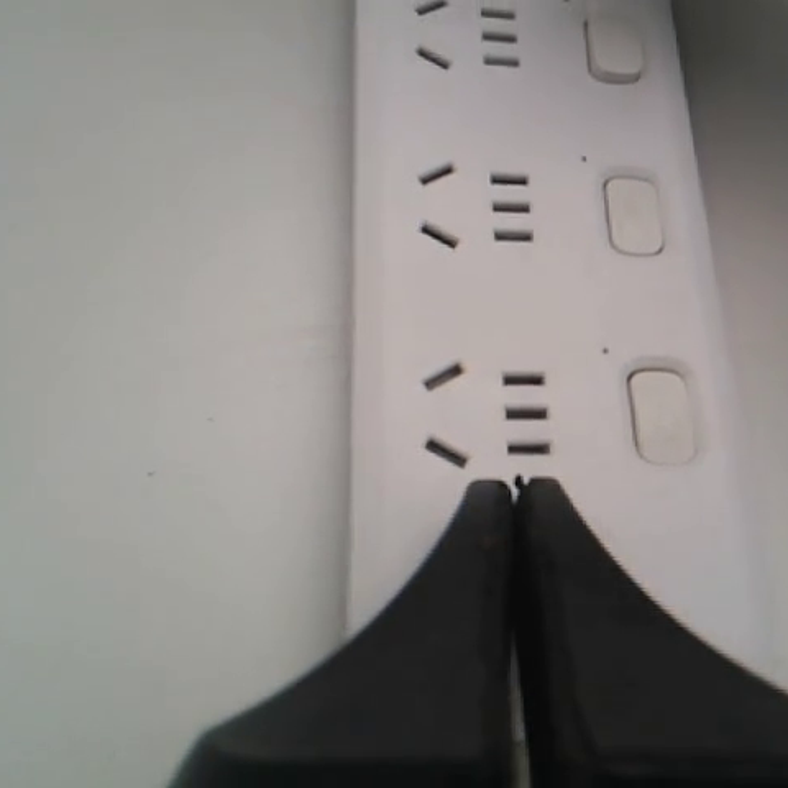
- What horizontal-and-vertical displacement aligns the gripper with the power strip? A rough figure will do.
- Right: 4 mm, up: 25 mm.
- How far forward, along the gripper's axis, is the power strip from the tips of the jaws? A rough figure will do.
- 40 mm.
